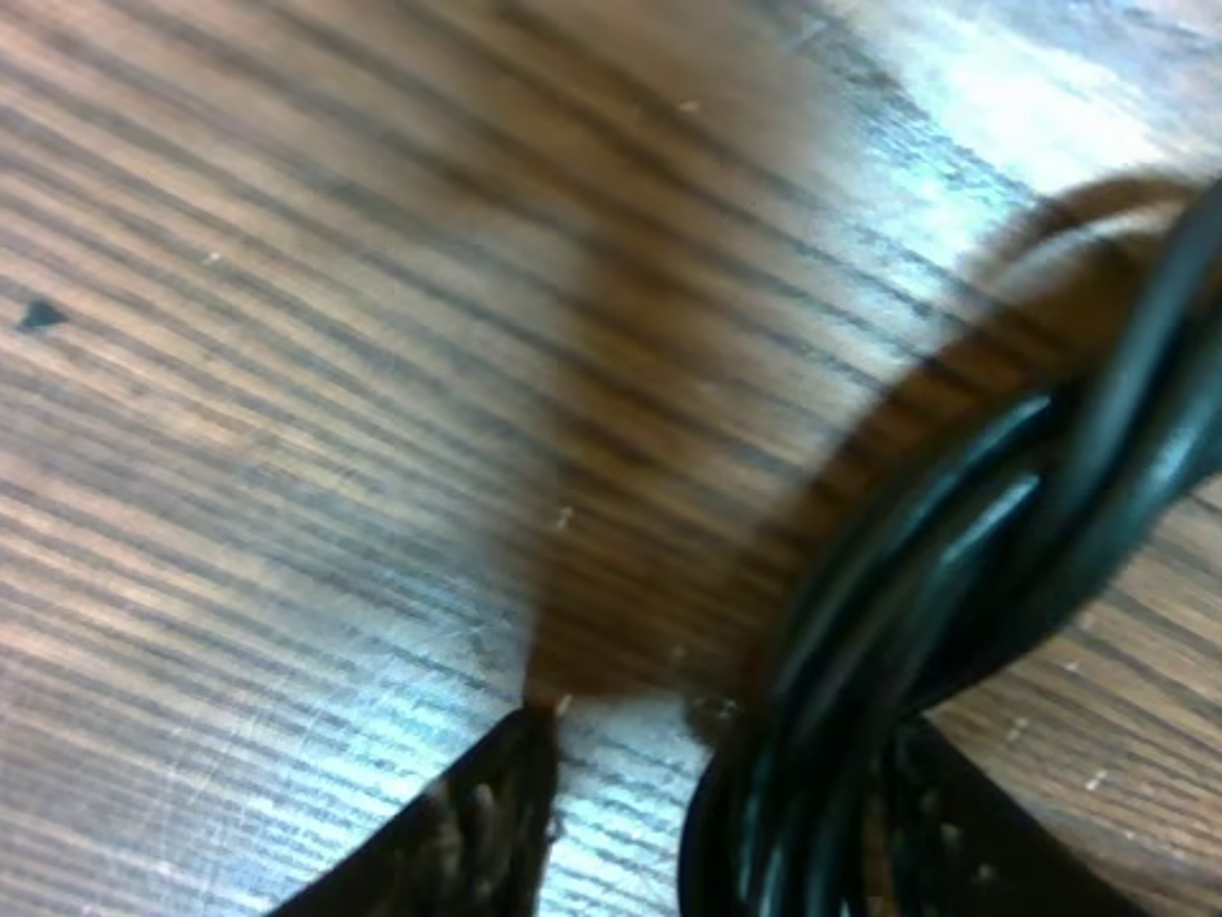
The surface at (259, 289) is 0.0 cm above the table.
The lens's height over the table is 8.5 cm.
